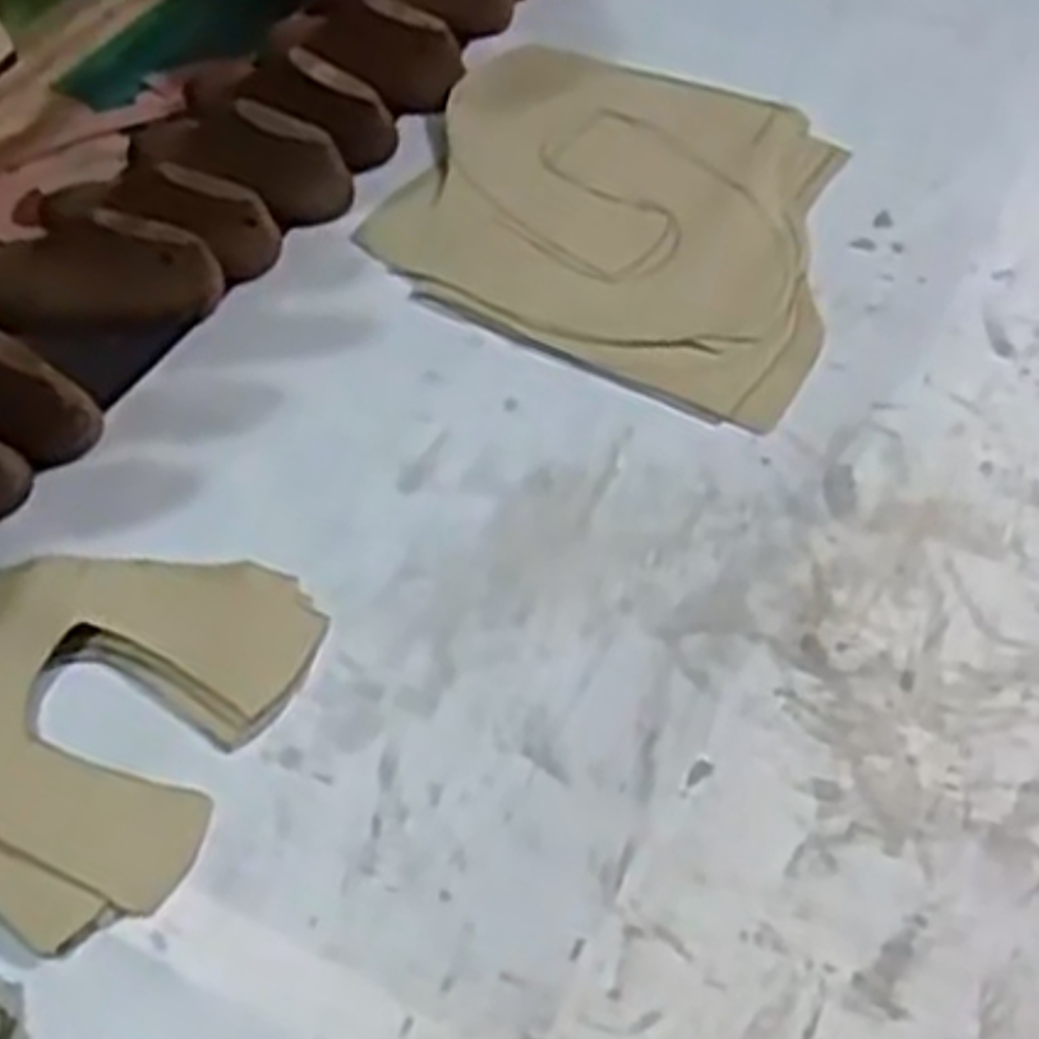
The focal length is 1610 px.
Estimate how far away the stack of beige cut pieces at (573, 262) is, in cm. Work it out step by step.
Edges: (374, 208), (803, 384)
Physical size ≈ 24.9 cm
Size in the image = √((803 - 374)² + (384 - 208)²) = 464 px
Depth = focal length · physical size / size in the image = 1610 · 24.9 / 464 = 86.4 cm
